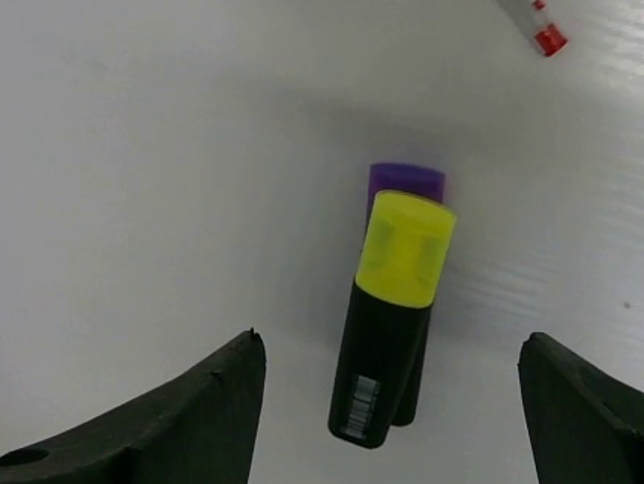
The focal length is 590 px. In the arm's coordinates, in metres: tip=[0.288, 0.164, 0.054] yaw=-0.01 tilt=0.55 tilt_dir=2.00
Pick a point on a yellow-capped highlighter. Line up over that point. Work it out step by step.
Yellow-capped highlighter: pixel (394, 295)
Spot straight below the gripper: (426, 277)
Error right in the image: about -0.010 m
Error up in the image: about -0.007 m
Image right, in the arm's axes = (cos(yaw), sin(yaw)) = (cos(-0.01), sin(-0.01)) = (1.000, -0.010)
Image up, in the arm's axes = (-sin(yaw), cos(yaw)) = (0.010, 1.000)
Move = error right * image right + error up * image up = -0.010 * (1.000, -0.010) + (-0.007) * (0.010, 1.000) = (-0.010, -0.007) m
Goal = tip + move = (0.288, 0.164) + (-0.010, -0.007) = (0.278, 0.157) m
Length of the move = sqrt((-0.010)^2 + (-0.007)^2) = 0.012 m
Lined up already (within 0.02 m)? 0.012 < 0.02, so yes
